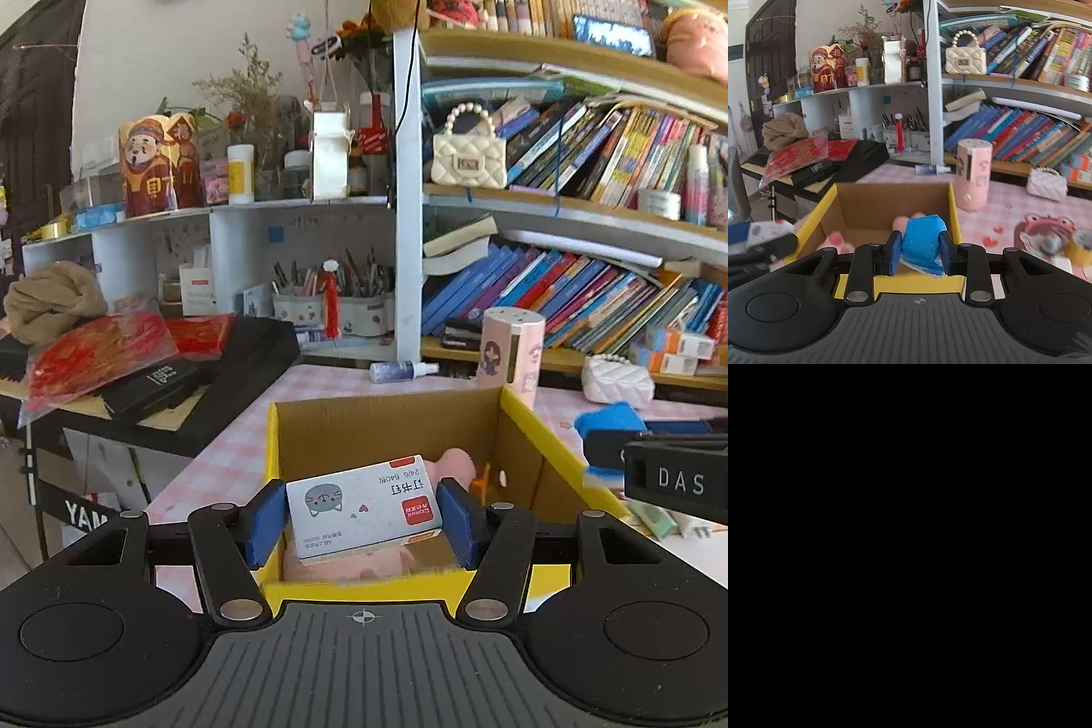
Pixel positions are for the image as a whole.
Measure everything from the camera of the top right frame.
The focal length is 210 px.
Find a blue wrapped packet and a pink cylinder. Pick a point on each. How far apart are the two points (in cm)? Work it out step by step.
Blue wrapped packet: pixel (923, 242), depth ≈ 13.4 cm
Pink cylinder: pixel (973, 173), depth ≈ 45.7 cm
Offset in the image plane ≈ 13.5 cm
Depth offset = 45.7 - 13.4 = 32.3 cm
Total distance = sqrt(offset in the image plane^2 + depth offset^2) = sqrt(13.5^2 + 32.3^2) = 35.0 cm
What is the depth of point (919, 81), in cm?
70.3
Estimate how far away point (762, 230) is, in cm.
15.9
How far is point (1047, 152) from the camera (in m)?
0.608
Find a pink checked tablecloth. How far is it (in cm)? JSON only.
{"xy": [1010, 202], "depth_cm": 53.1}
